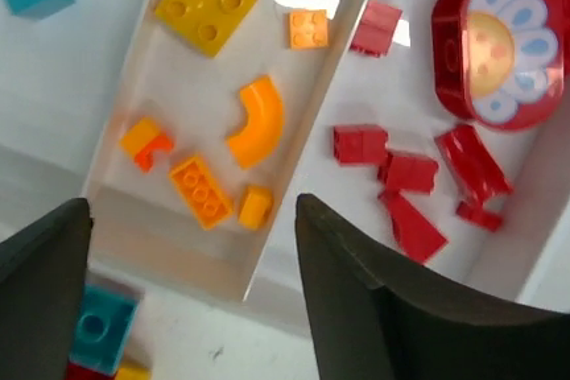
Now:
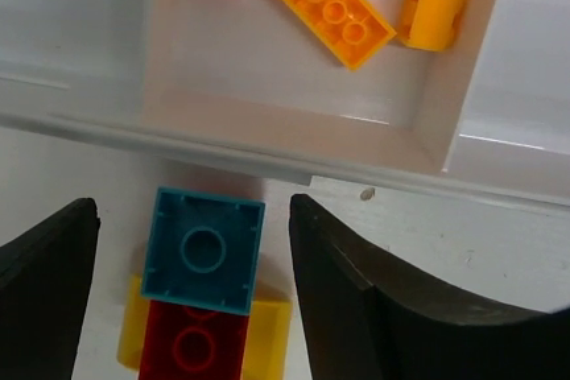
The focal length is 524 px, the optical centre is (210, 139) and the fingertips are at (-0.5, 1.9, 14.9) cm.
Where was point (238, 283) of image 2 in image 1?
[110, 353]
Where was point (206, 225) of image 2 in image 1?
[96, 313]
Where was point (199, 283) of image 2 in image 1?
[85, 350]
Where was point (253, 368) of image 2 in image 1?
out of view
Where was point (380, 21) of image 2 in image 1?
[225, 204]
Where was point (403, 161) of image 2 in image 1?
[223, 291]
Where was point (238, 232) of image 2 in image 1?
[116, 320]
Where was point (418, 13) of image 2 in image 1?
[246, 204]
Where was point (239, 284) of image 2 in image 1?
[111, 354]
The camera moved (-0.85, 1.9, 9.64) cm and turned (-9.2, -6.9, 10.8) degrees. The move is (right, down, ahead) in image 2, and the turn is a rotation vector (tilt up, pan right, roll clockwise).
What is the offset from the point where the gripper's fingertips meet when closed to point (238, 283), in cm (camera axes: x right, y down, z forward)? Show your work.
Same point in image 1: (110, 353)
Lens distortion: small
Corrected for the turn = (110, 353) rotated by (9.2, 6.9, -10.8) degrees = (209, 267)
Shift in x = 209 − 238 = -29 px
Pixels from centre = 209 − 210 = -1 px
Depth = (focal length × move right − pixels from centre × move ahead) ÷ shift = (524 × (-0.85) − (-1) × 9.64) ÷ (-29) = (-445.4 − (-9.64)) ÷ (-29) = -435.76 ÷ (-29) = 15.0 cm
Right of the camera = (x − centre x) × depth ÷ focal length = (238 − 210) × 15.0 ÷ 524 = 0.8 cm
Down from the camera = (y − centre y) × depth ÷ focal length = (283 − 139) × 15.0 ÷ 524 = 4.1 cm
Offset = (right, down, depth) − fingertips = (0.8, 4.1, 15.0) − (-0.5, 1.9, 14.9) = (1.3, 2.2, 0.1) cm
Would closing now pinch that exact spot? maybe
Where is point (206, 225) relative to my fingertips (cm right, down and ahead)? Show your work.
Same point in image 1: (96, 313)
Lens distortion: small
Corrected for the turn = (96, 313) rotated by (9.2, 6.9, -10.8) degrees = (189, 233)
Shift in x = 189 − 206 = -17 px
Pixels from centre = 189 − 210 = -21 px
Depth = (focal length × move right − pixels from centre × move ahead) ÷ shift = (524 × (-0.85) − (-21) × 9.64) ÷ (-17) = (-445.4 − (-202.44)) ÷ (-17) = -242.96 ÷ (-17) = 14.3 cm
Right of the camera = (x − centre x) × depth ÷ focal length = (206 − 210) × 14.3 ÷ 524 = -0.1 cm
Down from the camera = (y − centre y) × depth ÷ focal length = (225 − 139) × 14.3 ÷ 524 = 2.3 cm
Offset = (right, down, depth) − fingertips = (-0.1, 2.3, 14.3) − (-0.5, 1.9, 14.9) = (0.4, 0.4, -0.6) cm
Would closing now pinch that exact spot? yes
